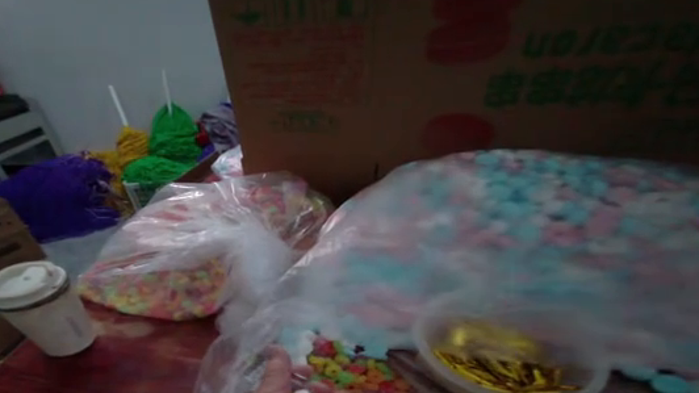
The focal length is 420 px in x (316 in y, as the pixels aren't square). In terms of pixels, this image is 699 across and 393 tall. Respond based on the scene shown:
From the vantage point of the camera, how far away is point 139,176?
1.804 meters

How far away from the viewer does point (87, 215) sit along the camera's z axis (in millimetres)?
1805

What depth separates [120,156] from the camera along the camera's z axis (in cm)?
198.4

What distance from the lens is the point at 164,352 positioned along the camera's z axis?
0.438 metres

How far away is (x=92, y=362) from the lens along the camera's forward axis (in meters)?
0.412

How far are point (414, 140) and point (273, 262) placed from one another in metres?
0.348

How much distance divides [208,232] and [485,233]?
333mm

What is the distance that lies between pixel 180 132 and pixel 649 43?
1749mm

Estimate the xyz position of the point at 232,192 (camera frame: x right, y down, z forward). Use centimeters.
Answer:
(-19.2, -1.1, 68.4)

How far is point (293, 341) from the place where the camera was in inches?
16.09

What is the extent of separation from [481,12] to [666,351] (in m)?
0.509

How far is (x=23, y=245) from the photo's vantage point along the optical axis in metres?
1.475

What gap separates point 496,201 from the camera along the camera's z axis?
576 millimetres

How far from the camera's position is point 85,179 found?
185.6 cm

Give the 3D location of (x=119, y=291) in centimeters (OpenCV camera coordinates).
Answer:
(-31.9, 17.0, 51.9)

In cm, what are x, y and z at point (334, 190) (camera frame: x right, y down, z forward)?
(-3.2, -1.2, 78.6)

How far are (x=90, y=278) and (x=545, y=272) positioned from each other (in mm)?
585
